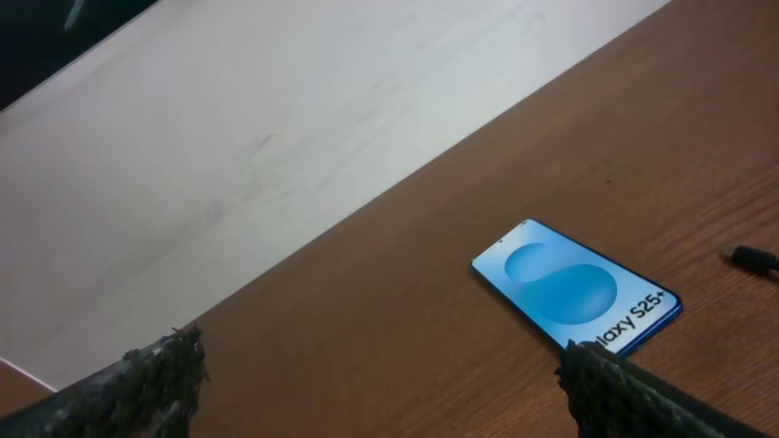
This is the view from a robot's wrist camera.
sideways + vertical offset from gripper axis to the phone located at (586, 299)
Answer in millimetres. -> right 137 millimetres / down 99 millimetres
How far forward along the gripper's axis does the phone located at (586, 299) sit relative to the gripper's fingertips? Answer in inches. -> 6.0 inches
